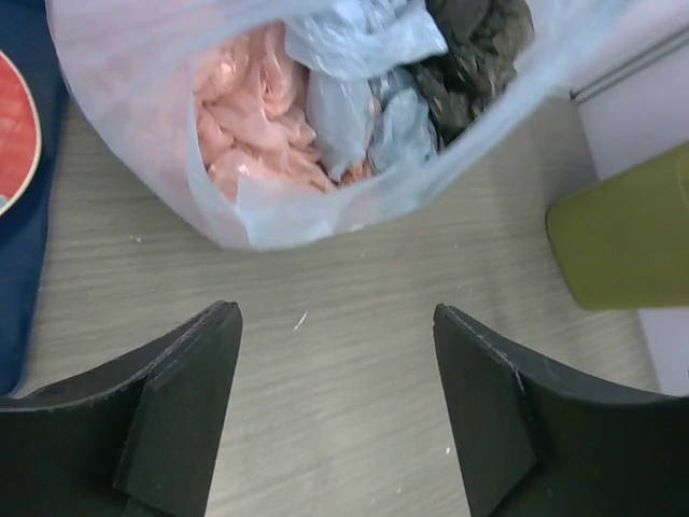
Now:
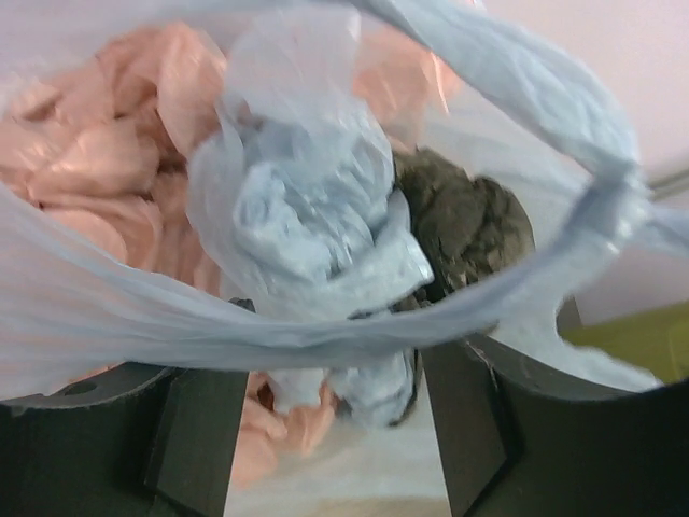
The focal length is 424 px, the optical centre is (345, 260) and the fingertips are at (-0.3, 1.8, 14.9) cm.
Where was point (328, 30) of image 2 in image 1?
out of view
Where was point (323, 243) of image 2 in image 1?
[360, 5]
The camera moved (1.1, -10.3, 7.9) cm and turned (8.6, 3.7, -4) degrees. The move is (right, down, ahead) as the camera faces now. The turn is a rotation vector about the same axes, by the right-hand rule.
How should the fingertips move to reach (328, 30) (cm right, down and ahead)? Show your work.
In image 1: out of view, so can't triangulate
Estimated depth ~ 18.3 cm
Right of the camera = (x - centre x) * depth / focal length = (328 - 345) * 18.3 / 424 = -0.7 cm
Down from the camera = (y - centre y) * depth / focal length = (30 - 260) * 18.3 / 424 = -9.9 cm
Offset = (right, down, depth) - fingertips = (-0.7, -9.9, 18.3) - (-0.3, 1.8, 14.9) = (-0.4, -11.7, 3.4) cm
Is that point where the fingertips would close? no
